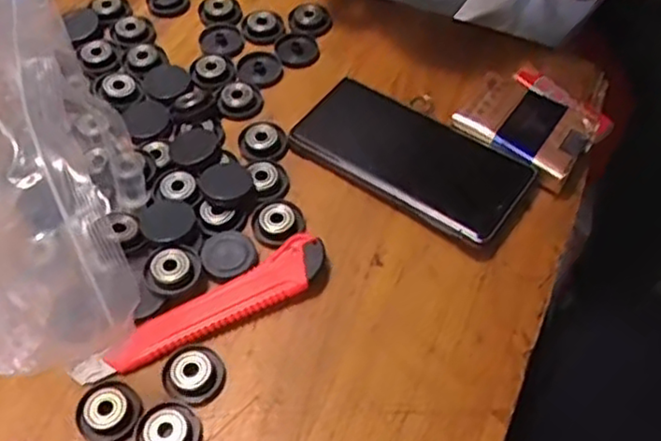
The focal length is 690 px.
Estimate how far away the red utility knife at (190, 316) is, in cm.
39.8
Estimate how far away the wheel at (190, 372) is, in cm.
38.2
